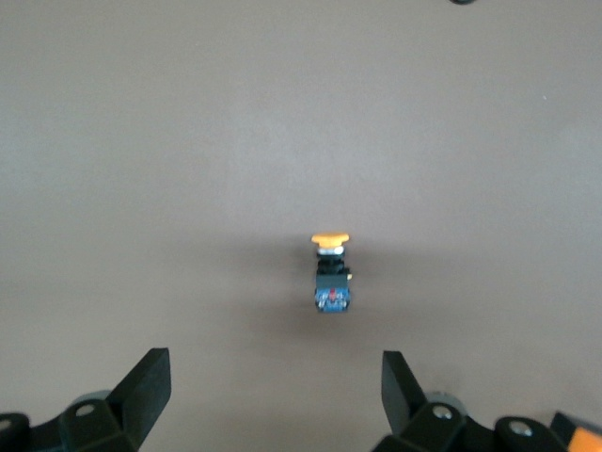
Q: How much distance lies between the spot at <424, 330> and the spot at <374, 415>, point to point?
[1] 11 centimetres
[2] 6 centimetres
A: [1] 11 centimetres
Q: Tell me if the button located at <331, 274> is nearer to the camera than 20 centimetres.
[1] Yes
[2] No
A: [2] No
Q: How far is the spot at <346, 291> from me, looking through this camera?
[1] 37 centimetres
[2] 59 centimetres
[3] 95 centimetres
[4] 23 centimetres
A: [1] 37 centimetres
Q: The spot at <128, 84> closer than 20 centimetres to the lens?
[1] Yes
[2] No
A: [2] No
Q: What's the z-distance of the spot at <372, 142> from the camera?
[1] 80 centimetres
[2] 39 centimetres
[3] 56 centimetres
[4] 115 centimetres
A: [2] 39 centimetres
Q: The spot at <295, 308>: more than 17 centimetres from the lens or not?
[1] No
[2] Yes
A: [2] Yes
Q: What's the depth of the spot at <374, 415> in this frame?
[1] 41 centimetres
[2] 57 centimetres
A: [1] 41 centimetres
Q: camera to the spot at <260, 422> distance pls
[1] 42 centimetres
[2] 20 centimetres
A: [1] 42 centimetres
